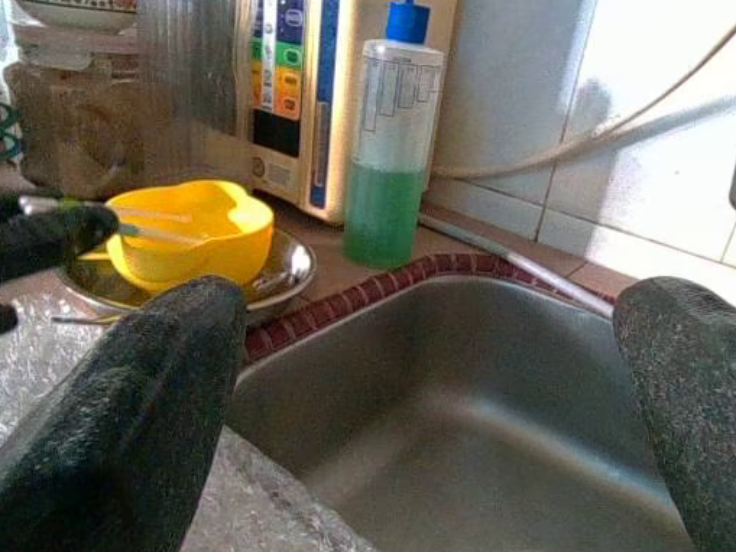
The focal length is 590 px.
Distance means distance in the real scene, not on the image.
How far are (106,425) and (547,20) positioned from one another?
543 millimetres

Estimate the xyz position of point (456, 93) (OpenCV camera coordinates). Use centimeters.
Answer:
(8.8, -18.4, 58.0)

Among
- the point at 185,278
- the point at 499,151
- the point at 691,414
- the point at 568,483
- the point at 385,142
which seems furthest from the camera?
the point at 499,151

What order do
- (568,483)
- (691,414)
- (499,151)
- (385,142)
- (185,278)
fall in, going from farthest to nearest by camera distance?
1. (499,151)
2. (568,483)
3. (385,142)
4. (185,278)
5. (691,414)

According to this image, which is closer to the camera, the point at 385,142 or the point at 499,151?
the point at 385,142

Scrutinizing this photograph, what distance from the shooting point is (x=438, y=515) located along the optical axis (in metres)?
0.450

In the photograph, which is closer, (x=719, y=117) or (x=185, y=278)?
(x=185, y=278)

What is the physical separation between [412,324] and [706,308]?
0.413 metres

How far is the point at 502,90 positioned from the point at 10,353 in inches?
17.90

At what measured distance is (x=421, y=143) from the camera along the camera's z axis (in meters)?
0.435

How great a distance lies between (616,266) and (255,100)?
1.170 ft

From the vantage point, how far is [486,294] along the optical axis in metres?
0.503

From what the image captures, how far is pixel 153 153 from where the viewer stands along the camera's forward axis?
520 mm

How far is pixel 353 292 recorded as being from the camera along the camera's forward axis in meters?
0.433

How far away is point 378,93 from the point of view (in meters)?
0.416

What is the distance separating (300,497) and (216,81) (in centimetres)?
38.1

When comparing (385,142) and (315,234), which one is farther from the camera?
(315,234)

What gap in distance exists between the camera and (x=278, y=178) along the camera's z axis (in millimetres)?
518

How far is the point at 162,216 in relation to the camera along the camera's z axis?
1.284 feet

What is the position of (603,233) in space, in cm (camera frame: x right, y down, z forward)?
(21.5, -3.9, 52.3)

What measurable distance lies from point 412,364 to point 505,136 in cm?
23.9

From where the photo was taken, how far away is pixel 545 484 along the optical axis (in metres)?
0.482

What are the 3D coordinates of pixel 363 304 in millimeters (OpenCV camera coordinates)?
(-3, 21, 435)
